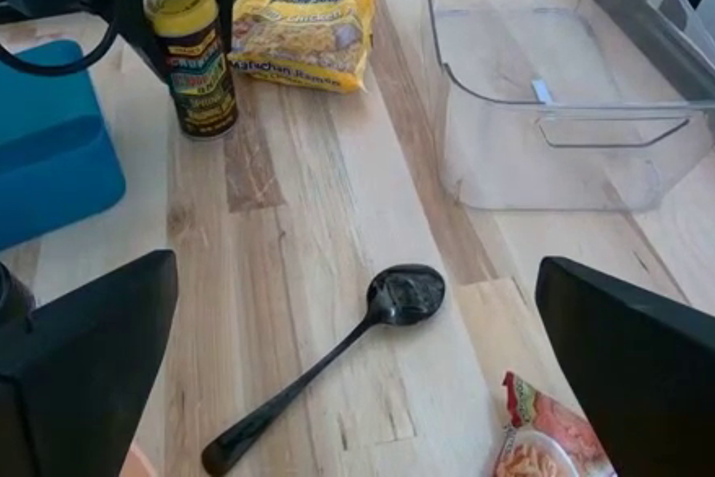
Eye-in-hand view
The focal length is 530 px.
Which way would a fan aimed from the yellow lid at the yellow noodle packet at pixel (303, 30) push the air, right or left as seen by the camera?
right
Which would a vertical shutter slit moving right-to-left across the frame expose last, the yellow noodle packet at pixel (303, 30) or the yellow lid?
the yellow lid
